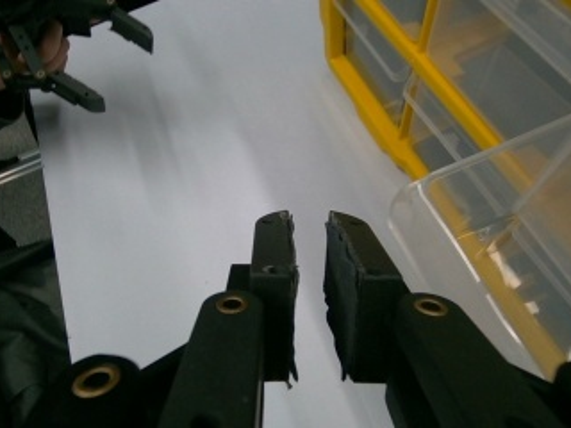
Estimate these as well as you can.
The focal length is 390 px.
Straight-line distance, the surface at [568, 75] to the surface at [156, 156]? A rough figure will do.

Approx. 35 cm.

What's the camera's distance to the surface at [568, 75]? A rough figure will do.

Approx. 16 cm.

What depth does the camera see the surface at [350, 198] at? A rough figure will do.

Approx. 36 cm.

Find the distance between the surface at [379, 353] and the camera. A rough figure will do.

Approx. 8 cm.

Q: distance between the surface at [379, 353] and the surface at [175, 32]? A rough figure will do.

Approx. 52 cm.

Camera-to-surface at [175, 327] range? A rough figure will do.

Approx. 32 cm.

